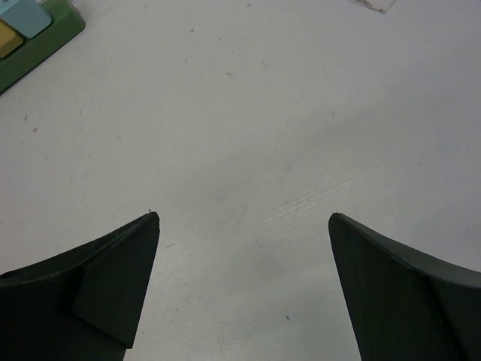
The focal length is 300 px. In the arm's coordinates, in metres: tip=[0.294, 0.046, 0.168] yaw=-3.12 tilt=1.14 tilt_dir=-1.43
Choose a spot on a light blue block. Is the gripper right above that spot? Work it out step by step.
Light blue block: at (24, 15)
Where the gripper would land: (283, 239)
Error right in the picture ≈ -0.291 m
Error up in the picture ≈ 0.263 m
Picture right, in the arm's axes = (cos(yaw), sin(yaw)) = (cos(-3.12), sin(-3.12)) = (-1.000, -0.022)
Picture up, in the arm's axes = (-sin(yaw), cos(yaw)) = (0.022, -1.000)
Move = error right · picture right + error up · picture up = -0.291 · (-1.000, -0.022) + 0.263 · (0.022, -1.000) = (0.297, -0.257) m
New position = tip + move = (0.294, 0.046) + (0.297, -0.257) = (0.591, -0.211) m
Length of the move = √(0.297² + (-0.257)²) = 0.393 m
Lined up (within 0.02 m)? 0.393 ≥ 0.02, so no
